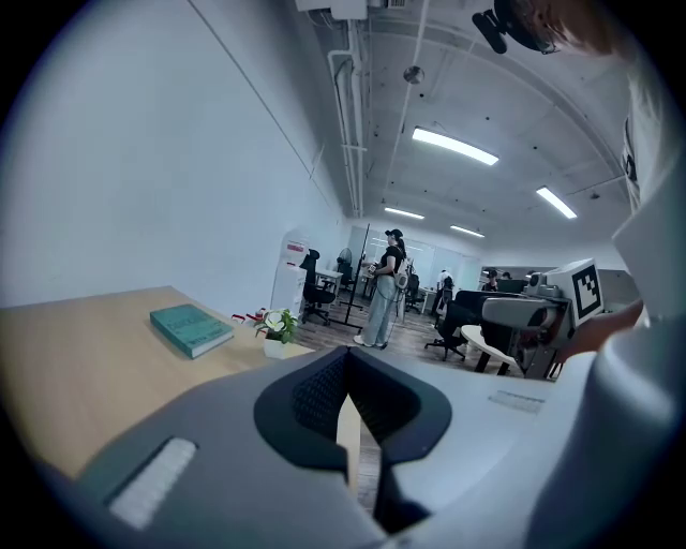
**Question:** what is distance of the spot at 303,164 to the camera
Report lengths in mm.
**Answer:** 1684 millimeters

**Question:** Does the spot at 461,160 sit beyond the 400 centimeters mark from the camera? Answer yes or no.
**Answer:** No

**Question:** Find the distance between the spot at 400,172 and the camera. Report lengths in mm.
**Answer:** 3268 millimeters

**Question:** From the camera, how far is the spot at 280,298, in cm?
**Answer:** 178.9 centimeters

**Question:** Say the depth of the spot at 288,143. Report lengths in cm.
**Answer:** 126.6 centimeters

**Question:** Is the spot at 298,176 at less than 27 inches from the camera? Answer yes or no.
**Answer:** No

